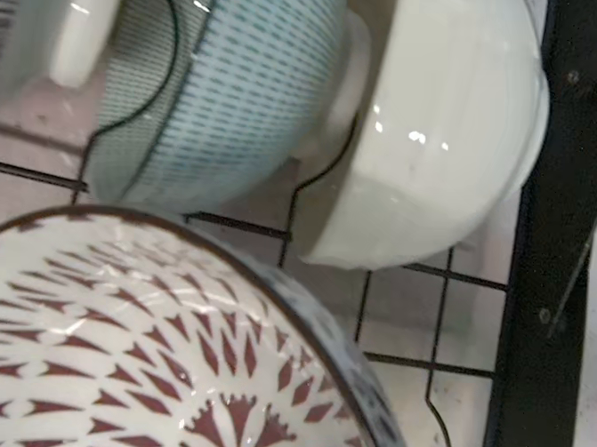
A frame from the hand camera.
The spot at [579, 250] lies at roughly 212 millimeters from the camera.
Relative to the camera, the spot at [356, 251] is deeper than the spot at [299, 430] by 35 millimeters.
The range from the camera to the spot at [271, 30] is 140 millimeters.
Looking through the camera, the spot at [164, 422] is about 154 millimeters away.
Looking through the camera, the spot at [428, 217] is about 163 millimeters away.
